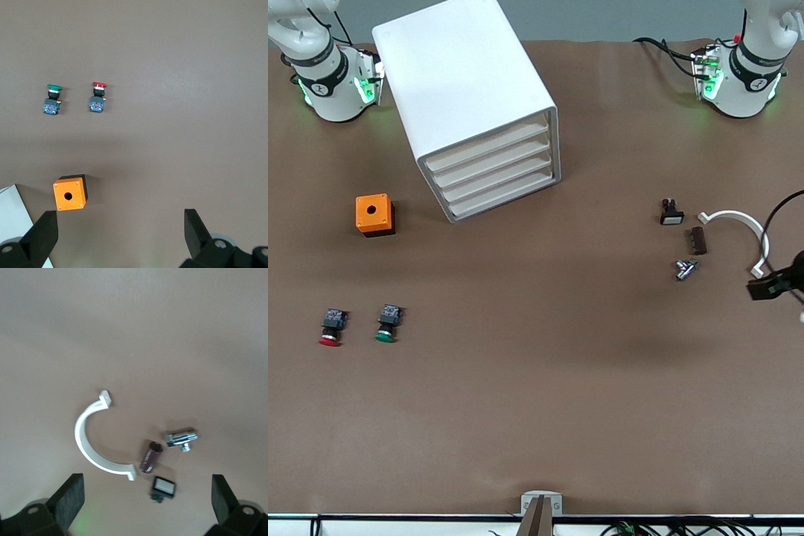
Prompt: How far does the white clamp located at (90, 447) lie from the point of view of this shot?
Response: 45.5 centimetres

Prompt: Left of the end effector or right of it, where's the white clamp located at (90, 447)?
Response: Left

